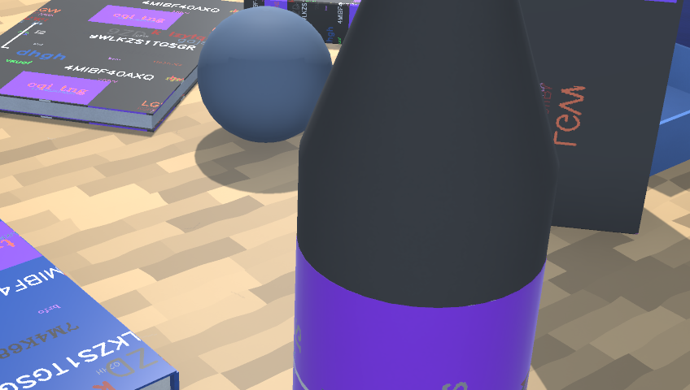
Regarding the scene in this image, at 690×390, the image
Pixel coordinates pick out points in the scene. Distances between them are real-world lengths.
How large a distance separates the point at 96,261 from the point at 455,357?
9.99 inches

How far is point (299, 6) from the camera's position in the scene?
694 mm

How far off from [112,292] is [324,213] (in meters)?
0.224

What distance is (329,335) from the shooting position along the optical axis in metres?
0.254

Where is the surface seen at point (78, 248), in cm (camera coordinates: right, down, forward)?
(-11.4, 2.3, 47.4)

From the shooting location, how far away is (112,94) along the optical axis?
593 millimetres

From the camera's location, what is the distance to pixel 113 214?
0.500 metres

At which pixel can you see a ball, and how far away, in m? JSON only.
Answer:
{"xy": [263, 73], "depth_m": 0.529}

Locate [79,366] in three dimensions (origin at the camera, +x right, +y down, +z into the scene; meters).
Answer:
(-0.093, 0.060, 0.386)

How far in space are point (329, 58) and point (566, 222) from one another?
0.145m

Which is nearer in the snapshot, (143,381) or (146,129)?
(143,381)

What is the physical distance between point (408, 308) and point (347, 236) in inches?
0.81

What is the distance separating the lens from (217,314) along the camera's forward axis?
0.434 meters

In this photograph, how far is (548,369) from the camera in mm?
412

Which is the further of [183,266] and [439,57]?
[183,266]

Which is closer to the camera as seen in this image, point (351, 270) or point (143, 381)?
point (351, 270)

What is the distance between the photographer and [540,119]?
0.786 ft

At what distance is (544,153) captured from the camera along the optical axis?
24.1 centimetres
